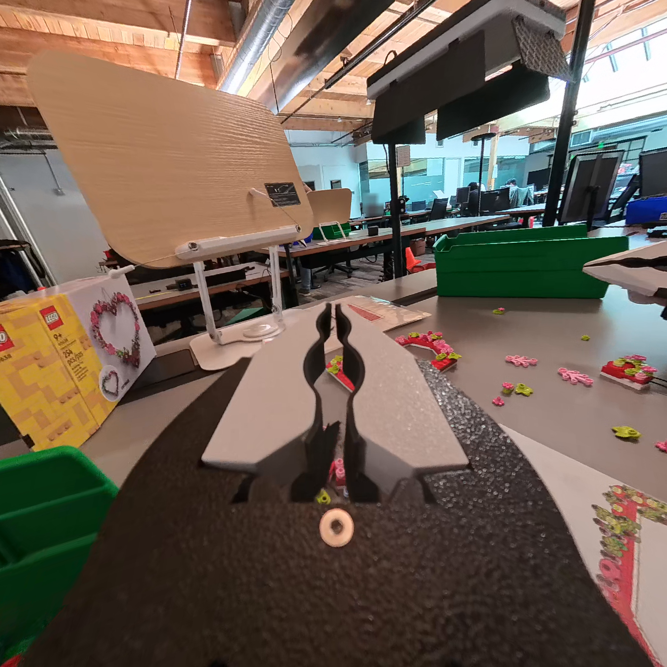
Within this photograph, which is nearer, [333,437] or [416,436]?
[416,436]

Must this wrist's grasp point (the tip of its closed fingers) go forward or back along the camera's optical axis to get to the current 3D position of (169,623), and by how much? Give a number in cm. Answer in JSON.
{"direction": "back", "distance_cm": 11.3}

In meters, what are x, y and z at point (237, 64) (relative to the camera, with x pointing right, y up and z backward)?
(-1.111, 3.119, -3.248)

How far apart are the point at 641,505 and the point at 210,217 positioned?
0.500 meters

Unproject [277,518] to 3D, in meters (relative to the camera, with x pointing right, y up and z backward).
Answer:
(-0.010, -0.034, -0.051)

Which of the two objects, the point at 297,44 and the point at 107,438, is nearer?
the point at 107,438

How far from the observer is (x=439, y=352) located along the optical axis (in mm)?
353

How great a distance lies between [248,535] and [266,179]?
1.720 ft

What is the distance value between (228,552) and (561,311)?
55.9cm

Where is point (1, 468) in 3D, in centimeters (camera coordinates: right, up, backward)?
(-14.1, -5.7, -11.9)

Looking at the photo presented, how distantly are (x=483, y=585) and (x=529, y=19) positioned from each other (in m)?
0.650

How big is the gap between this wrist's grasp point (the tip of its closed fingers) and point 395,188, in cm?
66.3

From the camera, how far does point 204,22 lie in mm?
3324

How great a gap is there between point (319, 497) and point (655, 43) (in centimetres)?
794.4

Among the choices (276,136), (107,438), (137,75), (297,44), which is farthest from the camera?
(297,44)

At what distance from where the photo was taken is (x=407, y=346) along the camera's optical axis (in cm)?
39.8

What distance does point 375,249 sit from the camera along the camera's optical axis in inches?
84.70

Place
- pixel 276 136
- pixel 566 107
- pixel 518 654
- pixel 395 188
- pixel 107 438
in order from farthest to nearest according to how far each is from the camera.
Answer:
pixel 566 107
pixel 395 188
pixel 276 136
pixel 107 438
pixel 518 654

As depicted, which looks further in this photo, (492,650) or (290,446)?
(290,446)

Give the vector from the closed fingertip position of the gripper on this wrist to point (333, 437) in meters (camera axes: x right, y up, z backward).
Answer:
(0.000, -0.107, -0.096)

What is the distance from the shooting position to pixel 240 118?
1.466 feet

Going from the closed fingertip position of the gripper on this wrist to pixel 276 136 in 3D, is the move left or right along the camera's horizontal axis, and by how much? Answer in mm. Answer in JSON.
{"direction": "left", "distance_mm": 102}

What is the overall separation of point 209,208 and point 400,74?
1.382 ft

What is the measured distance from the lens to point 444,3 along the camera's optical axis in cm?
355.4

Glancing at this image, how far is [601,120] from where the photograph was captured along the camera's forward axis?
497.9 cm

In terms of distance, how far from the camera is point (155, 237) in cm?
33.8

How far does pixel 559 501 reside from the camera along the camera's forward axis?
0.581 ft
